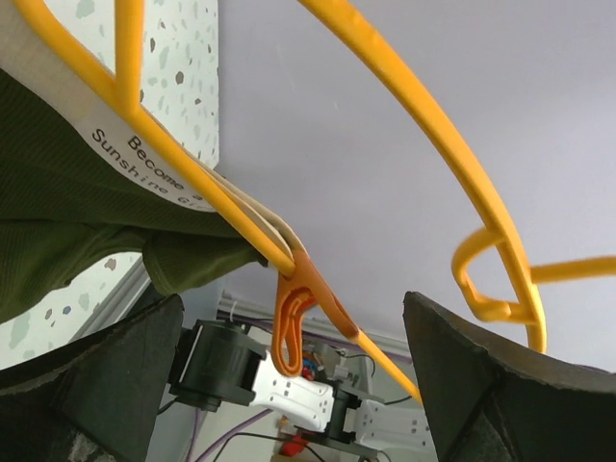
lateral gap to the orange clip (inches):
right 0.1
